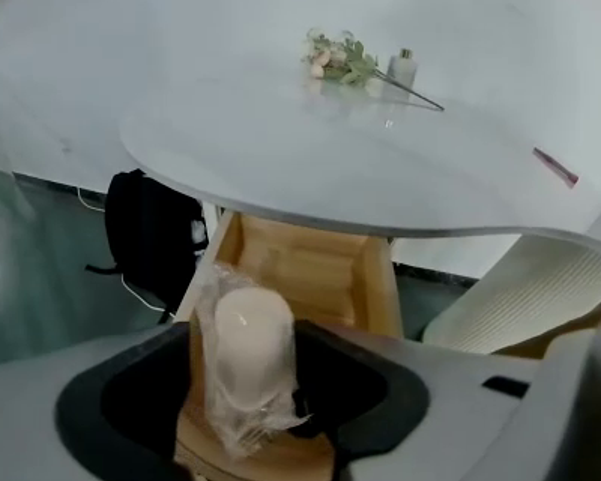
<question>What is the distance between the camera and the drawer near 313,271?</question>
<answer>Depth: 15.4 inches.</answer>
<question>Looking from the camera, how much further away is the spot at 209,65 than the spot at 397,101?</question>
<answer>It's 4.9 inches deeper.</answer>
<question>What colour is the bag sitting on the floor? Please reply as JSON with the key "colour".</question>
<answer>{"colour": "black"}</answer>
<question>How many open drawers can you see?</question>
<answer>Just one</answer>
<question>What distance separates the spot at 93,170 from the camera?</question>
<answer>It's 33.1 inches away.</answer>
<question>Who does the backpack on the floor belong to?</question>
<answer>The photo doesn't show whose backpack it is, so I can't tell.</answer>
